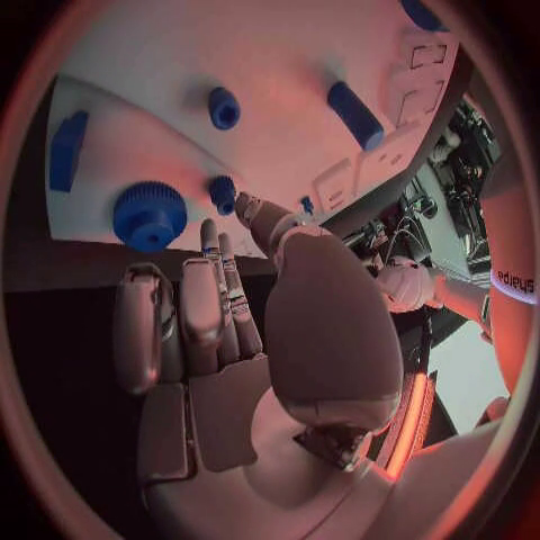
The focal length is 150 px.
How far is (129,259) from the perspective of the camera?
13.8cm

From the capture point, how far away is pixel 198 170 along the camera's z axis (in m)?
0.096

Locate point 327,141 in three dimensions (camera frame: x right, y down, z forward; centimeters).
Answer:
(5.5, -9.0, 10.9)

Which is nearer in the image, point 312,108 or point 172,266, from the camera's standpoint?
point 312,108

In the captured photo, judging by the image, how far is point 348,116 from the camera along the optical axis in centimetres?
6.2

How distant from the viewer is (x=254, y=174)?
11.5 cm

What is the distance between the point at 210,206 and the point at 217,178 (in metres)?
0.031

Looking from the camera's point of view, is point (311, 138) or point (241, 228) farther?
point (241, 228)

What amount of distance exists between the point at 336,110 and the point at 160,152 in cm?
11.0

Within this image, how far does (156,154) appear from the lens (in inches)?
2.72

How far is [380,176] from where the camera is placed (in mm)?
206

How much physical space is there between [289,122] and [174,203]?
9.4 centimetres

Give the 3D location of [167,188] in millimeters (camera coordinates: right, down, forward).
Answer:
(-73, -48, 92)

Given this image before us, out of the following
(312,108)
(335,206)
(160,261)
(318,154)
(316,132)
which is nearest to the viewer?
(312,108)

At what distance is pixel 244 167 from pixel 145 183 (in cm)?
7.3

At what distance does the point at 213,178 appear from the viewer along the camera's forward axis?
0.359 feet

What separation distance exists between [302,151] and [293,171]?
22mm

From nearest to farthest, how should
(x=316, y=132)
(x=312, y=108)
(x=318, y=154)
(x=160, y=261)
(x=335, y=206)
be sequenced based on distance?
(x=312, y=108) < (x=316, y=132) < (x=318, y=154) < (x=160, y=261) < (x=335, y=206)

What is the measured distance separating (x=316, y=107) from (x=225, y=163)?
0.069m

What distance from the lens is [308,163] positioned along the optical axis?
0.131 m

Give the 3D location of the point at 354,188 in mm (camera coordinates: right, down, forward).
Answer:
(150, -109, 216)

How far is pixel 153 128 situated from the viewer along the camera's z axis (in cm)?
5.6
